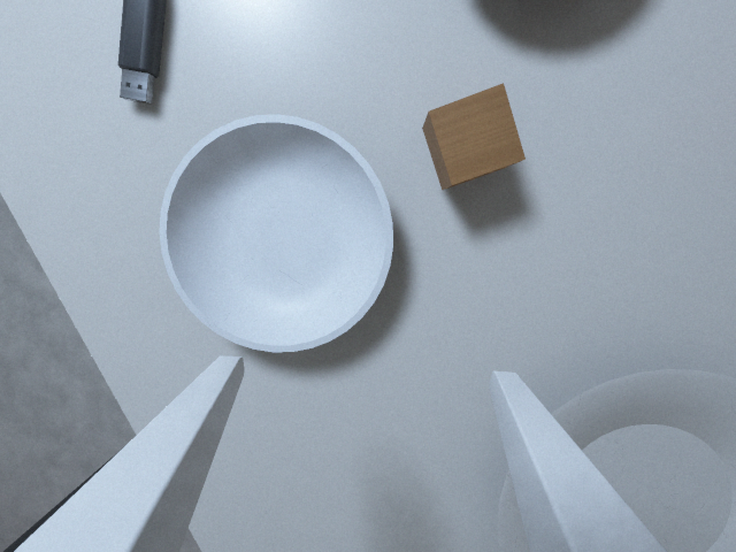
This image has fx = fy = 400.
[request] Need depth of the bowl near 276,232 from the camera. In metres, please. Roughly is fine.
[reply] 0.18
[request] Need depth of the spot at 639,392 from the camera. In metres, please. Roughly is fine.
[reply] 0.17
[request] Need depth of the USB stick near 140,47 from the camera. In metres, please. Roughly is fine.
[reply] 0.17
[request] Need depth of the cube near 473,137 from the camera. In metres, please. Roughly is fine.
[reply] 0.15
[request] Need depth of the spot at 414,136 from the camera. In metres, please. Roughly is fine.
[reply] 0.17
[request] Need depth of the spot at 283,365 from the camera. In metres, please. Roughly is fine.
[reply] 0.19
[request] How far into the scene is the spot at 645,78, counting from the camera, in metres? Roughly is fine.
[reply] 0.17
